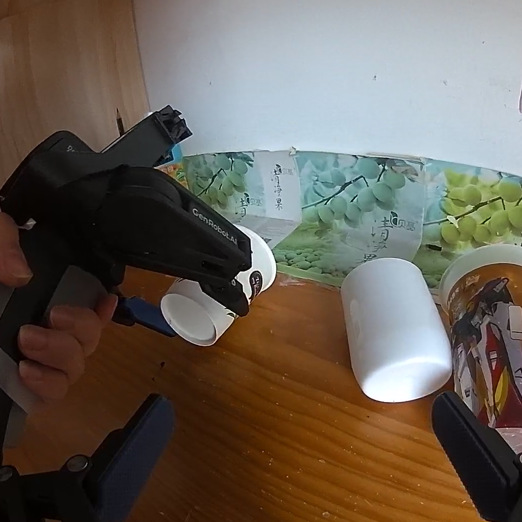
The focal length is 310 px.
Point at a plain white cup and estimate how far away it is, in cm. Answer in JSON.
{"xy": [400, 357], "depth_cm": 16.3}
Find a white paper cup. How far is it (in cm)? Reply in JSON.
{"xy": [188, 309], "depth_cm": 20.8}
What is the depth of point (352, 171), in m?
0.322
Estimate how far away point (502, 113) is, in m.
0.202
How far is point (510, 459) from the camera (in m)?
0.064
